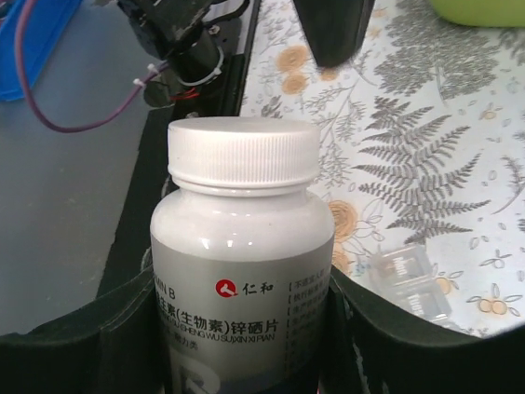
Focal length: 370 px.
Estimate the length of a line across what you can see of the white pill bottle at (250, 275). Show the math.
Physical size: about 4.5 cm
Edge pixels: (155, 275), (329, 275)
Size in pixels = 329 - 155 = 174 px
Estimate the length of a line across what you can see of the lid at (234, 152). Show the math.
Physical size: about 3.6 cm
Edge pixels: (168, 152), (317, 152)
Size in pixels = 317 - 168 = 149 px
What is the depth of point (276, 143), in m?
0.079
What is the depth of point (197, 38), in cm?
40.7
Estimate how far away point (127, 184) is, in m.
0.443
